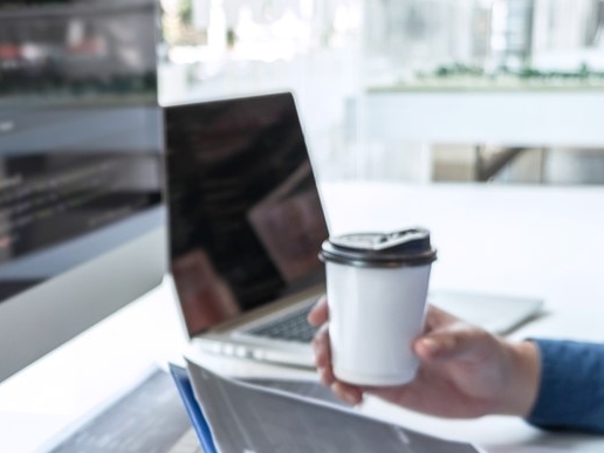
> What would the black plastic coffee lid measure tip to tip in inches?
2.8
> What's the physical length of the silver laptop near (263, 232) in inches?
13.9
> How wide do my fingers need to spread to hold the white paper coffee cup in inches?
2.5
